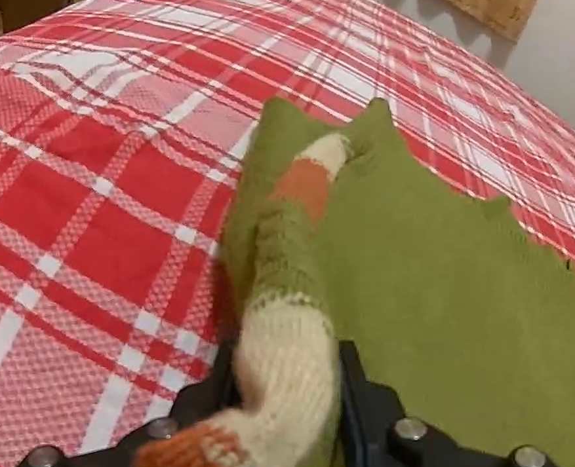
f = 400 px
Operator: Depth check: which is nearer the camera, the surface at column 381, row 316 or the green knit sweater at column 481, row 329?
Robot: surface at column 381, row 316
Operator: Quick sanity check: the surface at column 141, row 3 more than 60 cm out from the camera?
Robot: No.
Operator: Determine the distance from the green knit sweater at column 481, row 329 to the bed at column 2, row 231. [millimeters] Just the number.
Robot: 199
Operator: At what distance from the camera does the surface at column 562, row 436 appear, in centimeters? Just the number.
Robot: 13.5
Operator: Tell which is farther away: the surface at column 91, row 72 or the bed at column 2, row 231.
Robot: surface at column 91, row 72
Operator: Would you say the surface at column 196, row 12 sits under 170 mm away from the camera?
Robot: No.
